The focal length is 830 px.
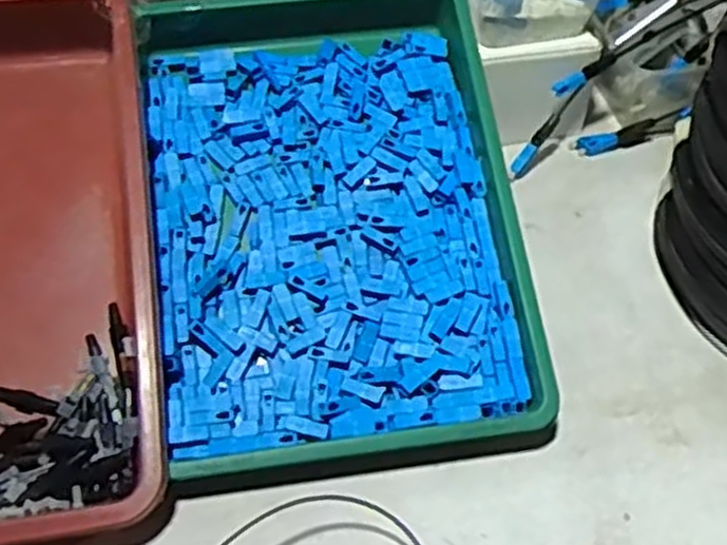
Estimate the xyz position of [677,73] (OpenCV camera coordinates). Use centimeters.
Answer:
(25.5, -16.2, 68.2)

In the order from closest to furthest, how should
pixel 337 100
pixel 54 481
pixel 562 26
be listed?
pixel 54 481
pixel 337 100
pixel 562 26

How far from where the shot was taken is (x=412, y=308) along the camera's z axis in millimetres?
518

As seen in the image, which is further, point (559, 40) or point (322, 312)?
point (559, 40)

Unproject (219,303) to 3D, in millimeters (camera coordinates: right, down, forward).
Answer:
(-88, 19, 510)

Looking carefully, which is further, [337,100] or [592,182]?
[592,182]

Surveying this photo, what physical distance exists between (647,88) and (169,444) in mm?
479

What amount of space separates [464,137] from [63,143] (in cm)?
26.6

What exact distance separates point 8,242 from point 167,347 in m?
0.134

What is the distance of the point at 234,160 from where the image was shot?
553mm

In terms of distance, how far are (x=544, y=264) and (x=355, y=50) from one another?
0.664ft

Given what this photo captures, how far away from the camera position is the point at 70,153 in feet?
1.787

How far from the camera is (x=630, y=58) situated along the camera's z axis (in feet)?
2.224

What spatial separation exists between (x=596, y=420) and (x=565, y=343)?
0.057 meters

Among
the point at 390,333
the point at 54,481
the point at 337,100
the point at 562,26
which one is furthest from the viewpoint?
the point at 562,26

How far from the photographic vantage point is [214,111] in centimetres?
56.9

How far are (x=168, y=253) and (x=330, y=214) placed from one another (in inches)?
4.20

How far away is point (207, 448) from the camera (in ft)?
1.539

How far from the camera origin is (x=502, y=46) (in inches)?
25.13

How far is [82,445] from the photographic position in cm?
47.4

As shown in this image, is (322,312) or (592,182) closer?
(322,312)

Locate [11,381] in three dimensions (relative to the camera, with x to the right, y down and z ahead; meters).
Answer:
(-0.212, 0.065, 0.497)

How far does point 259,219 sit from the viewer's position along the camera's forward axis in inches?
21.26
